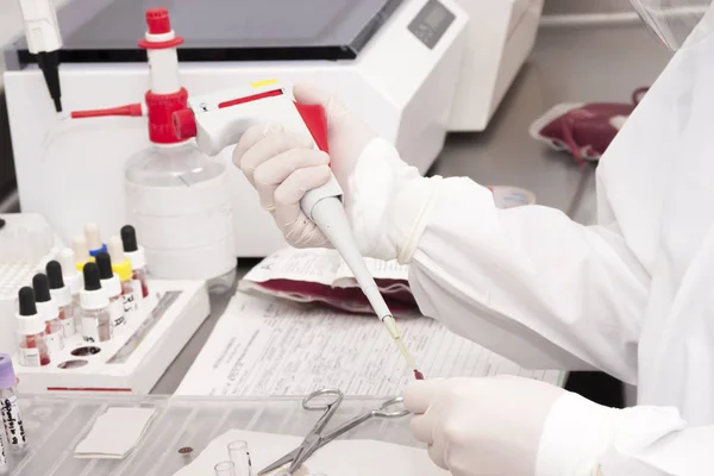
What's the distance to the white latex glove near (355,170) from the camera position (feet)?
3.9

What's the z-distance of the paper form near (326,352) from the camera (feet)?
4.2

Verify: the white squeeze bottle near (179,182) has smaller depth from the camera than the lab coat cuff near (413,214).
nope

